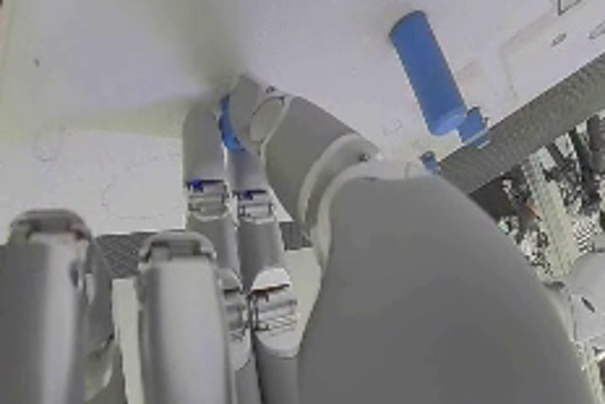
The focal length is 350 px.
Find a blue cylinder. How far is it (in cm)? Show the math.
Location: (431, 79)
Edge pixels: (404, 15), (452, 128)
Size in the image = √((452 - 404)² + (128 - 15)²) = 123 px
Real size ≈ 4.0 cm
Depth = focal length × real size / size in the image = 350 × 4.0 / 123 = 11.4 cm
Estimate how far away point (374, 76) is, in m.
0.17
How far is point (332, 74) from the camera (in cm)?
15.4
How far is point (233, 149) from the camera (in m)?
0.13
